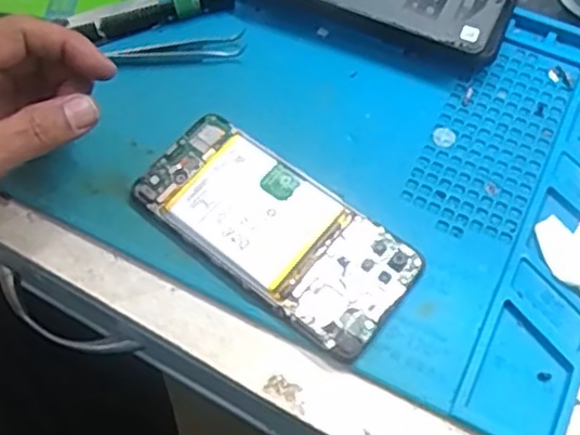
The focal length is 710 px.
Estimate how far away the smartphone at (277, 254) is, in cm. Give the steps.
Edges: (168, 149), (387, 318)
True span across the view ~ 15.0 cm
Span in pixels = sqrt((387 - 168)**2 + (318 - 149)**2) = 277 px
Depth = focal length * true span / span in pixels = 710 * 15.0 / 277 = 38.4 cm
